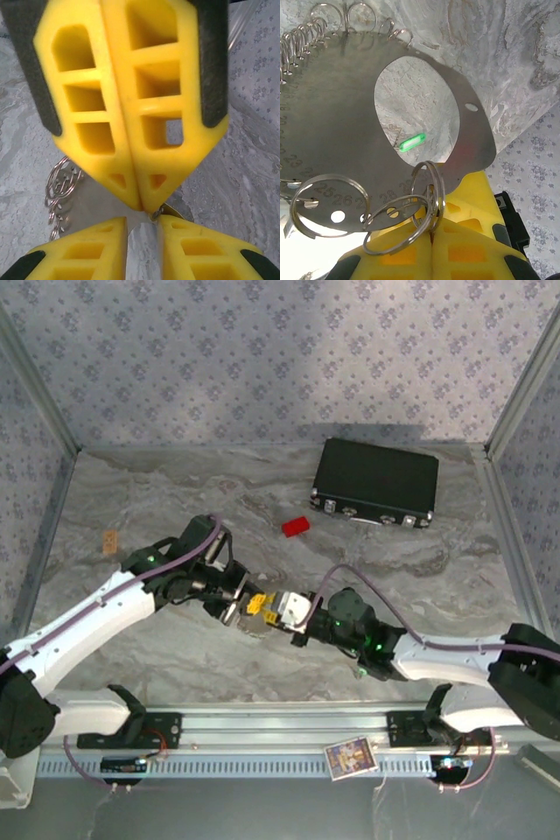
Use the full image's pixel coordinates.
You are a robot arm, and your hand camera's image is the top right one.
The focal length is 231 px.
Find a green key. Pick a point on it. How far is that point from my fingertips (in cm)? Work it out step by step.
Where the fingertips would meet: at (428, 227), depth ≈ 9.3 cm
Green key: at (411, 142), depth ≈ 36.7 cm
Forward = object depth − fingertip depth = 36.7 − 9.3 = 27.4 cm
Right of the fingertips ≈ -2.2 cm
Down from the fingertips ≈ -3.2 cm
Total distance = √(forward² + right² + down²) = √(27.4² + (-2.2)² + (-3.2)²) = 27.7 cm
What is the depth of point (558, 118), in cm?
67.1
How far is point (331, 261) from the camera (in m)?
0.543
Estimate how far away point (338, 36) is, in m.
0.190
